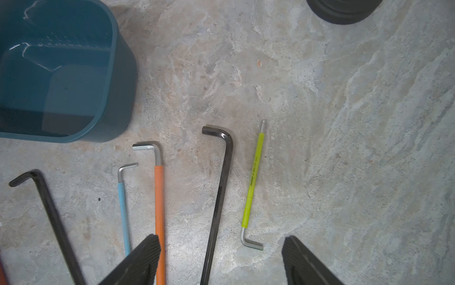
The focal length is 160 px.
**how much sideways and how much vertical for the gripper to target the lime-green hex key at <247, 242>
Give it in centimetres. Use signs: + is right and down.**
[3.3, 10.8]

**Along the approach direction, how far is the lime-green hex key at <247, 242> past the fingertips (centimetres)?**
7.6

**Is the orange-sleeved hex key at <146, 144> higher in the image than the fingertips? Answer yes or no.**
Yes

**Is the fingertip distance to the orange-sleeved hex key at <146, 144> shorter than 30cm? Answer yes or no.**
Yes

